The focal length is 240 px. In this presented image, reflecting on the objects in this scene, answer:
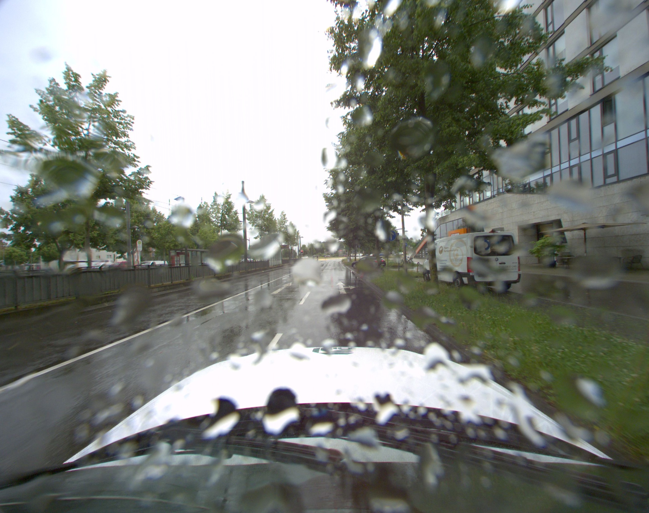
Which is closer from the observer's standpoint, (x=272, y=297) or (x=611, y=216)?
(x=272, y=297)

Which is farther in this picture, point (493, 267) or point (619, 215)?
point (619, 215)

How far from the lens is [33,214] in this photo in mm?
24773

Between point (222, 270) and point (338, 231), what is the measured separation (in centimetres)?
2481

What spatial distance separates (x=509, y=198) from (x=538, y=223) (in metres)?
3.58

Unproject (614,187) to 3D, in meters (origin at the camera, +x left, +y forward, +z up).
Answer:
(-16.45, 13.98, 3.85)

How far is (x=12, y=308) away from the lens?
5.92m

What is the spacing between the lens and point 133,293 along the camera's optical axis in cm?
932

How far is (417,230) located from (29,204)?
37.4 m

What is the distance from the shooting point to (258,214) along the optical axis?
89.4ft

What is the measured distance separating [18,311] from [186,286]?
660 centimetres

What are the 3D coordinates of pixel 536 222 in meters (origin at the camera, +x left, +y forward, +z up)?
(-16.61, 19.43, 2.60)

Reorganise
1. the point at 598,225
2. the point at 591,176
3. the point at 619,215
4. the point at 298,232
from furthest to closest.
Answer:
1. the point at 298,232
2. the point at 591,176
3. the point at 619,215
4. the point at 598,225

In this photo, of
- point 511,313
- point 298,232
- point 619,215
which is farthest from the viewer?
point 298,232

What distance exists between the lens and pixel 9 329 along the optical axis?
5461 mm

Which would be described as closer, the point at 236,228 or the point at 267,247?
the point at 236,228

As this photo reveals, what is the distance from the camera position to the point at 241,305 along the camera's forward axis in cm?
2314

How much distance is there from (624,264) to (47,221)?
47868 mm

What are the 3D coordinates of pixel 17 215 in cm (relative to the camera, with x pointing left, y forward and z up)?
(3128, 2437, 392)

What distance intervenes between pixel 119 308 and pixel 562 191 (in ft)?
86.1

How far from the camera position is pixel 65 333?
696 centimetres

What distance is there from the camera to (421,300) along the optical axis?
22.8 feet

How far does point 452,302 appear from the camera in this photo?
629 centimetres
